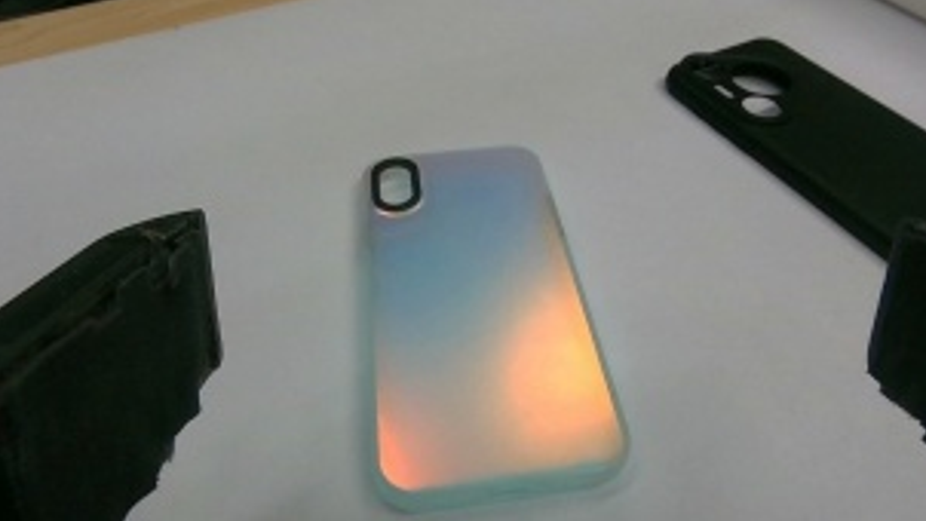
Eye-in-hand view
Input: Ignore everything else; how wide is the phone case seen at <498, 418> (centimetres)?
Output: 7.4 centimetres
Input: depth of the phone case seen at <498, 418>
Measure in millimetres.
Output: 205 millimetres
